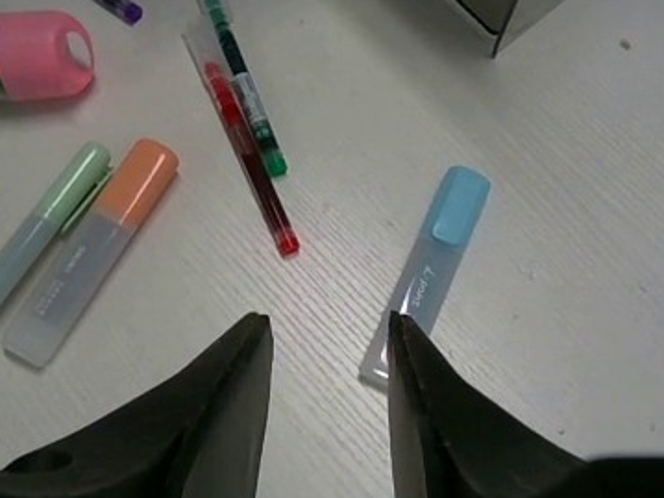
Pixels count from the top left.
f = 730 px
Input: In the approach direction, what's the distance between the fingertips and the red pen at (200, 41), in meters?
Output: 0.250
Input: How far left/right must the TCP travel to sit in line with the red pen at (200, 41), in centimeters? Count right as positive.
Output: -8.1
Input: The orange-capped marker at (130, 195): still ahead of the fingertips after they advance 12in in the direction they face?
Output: Nope
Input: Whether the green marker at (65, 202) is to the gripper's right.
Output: Nope
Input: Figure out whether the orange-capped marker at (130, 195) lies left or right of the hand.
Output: left
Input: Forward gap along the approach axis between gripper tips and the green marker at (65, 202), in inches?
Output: 5.9
